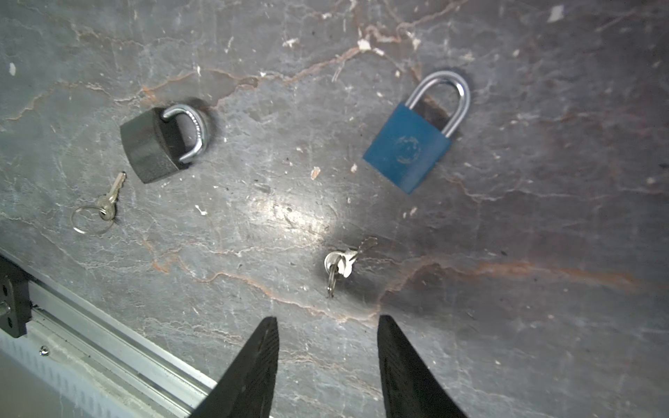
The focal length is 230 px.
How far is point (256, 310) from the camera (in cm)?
14.2
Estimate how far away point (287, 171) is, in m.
0.118
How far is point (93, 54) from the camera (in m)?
0.137
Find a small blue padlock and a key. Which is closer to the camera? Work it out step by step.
Small blue padlock: at (409, 145), depth ≈ 9.0 cm
Key: at (108, 199), depth ≈ 15.8 cm
Compare the depths: 9.0 < 15.8
Closer to the camera: small blue padlock
